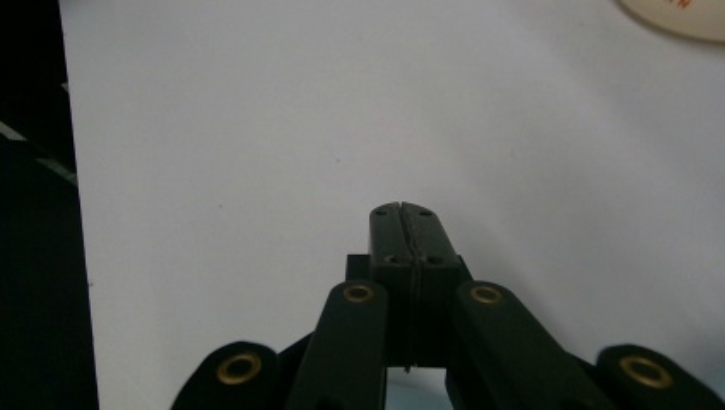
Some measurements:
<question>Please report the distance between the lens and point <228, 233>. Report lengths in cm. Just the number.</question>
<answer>16.9</answer>
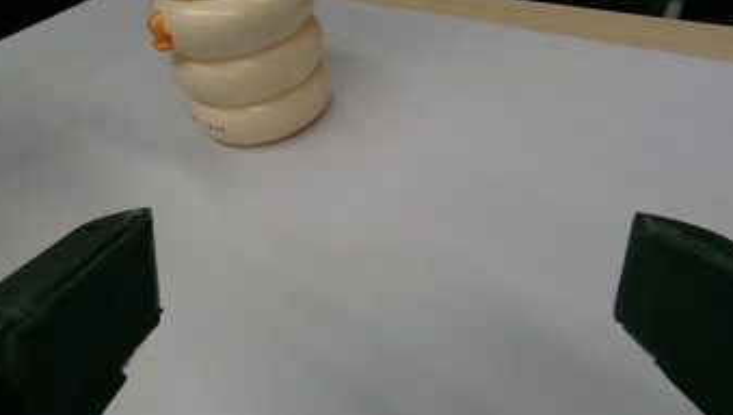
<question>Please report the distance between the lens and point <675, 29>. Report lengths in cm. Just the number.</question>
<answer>38.8</answer>
